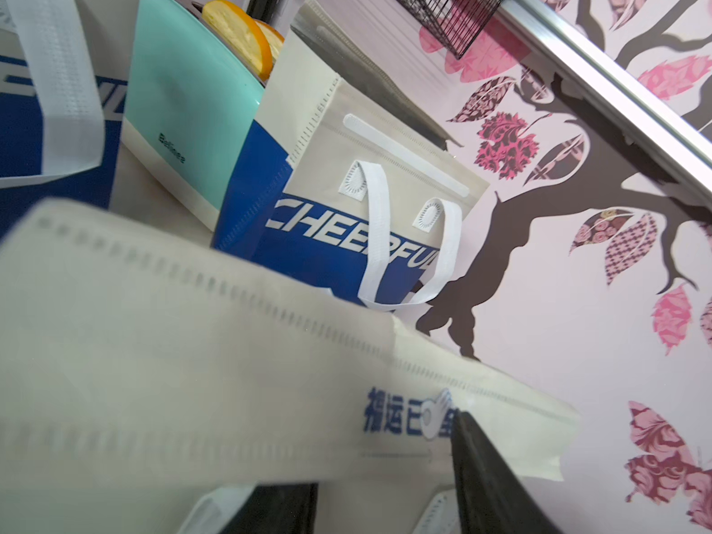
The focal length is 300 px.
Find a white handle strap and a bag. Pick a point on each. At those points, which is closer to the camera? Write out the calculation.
White handle strap: pixel (45, 18), depth: about 15.4 cm
Bag: pixel (340, 176), depth: about 23.8 cm
Compare the depths: 15.4 < 23.8
Closer to the camera: white handle strap
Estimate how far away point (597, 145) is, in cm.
37.4
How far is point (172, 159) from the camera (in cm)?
38.3
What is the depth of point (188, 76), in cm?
33.9
